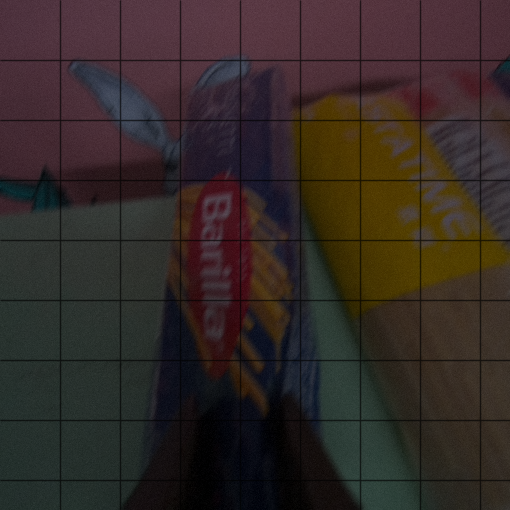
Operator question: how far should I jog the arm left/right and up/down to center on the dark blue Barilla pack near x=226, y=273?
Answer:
0.1 in to the left and 1.3 in up.
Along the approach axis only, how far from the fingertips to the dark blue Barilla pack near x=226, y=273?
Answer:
Around 1.0 in.
